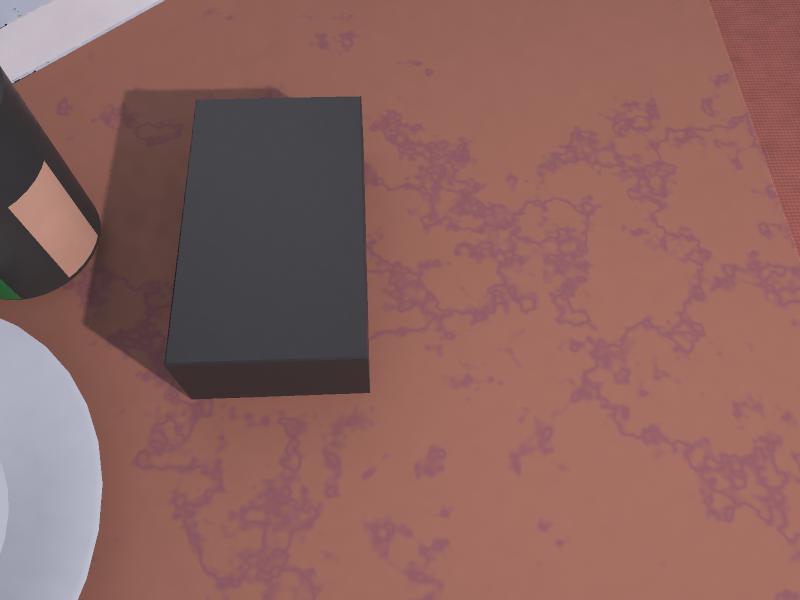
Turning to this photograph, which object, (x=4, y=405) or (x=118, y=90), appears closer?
(x=4, y=405)

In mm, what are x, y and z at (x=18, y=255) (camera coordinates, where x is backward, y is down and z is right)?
(-297, -20, -168)

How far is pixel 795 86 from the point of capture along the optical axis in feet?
4.86

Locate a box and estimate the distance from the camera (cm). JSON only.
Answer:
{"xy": [272, 251], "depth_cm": 29.5}

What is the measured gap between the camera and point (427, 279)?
0.34 m

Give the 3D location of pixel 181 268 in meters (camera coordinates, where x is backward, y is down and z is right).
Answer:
(-0.290, -0.014, -0.094)

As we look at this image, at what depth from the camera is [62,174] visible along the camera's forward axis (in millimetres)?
303

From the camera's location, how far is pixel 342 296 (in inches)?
11.24

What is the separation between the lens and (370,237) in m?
0.35

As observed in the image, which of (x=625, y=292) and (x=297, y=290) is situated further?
(x=625, y=292)

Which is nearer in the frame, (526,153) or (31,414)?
(31,414)

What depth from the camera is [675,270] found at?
1.134 ft

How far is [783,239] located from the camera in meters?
0.36

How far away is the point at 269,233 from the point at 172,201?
9.0 centimetres

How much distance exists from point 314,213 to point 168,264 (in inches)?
3.54

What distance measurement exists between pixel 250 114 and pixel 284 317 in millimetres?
112

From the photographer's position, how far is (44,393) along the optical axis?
0.29 metres

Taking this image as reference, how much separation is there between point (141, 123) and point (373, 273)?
16.4 cm
